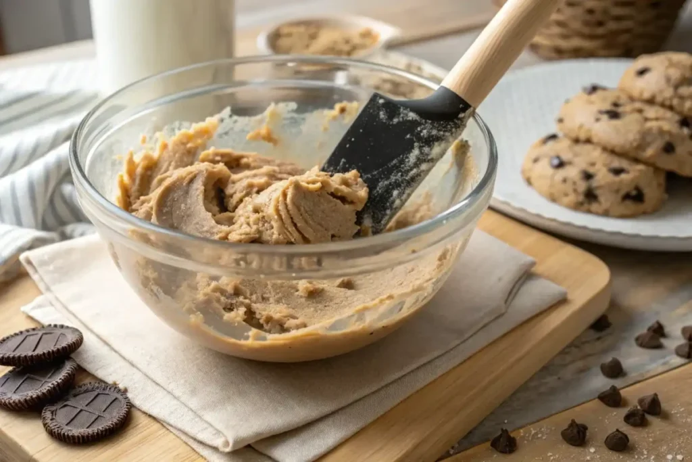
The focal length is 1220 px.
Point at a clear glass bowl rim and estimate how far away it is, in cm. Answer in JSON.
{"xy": [287, 249], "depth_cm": 54.7}
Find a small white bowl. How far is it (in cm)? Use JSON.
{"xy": [336, 23], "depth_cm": 97.5}
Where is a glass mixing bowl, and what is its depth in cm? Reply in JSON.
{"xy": [333, 267], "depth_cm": 56.1}
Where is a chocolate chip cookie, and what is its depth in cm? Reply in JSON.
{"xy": [592, 178], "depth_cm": 74.6}
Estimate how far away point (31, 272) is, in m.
0.675
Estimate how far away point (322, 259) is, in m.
0.555
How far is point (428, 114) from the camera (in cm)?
62.9
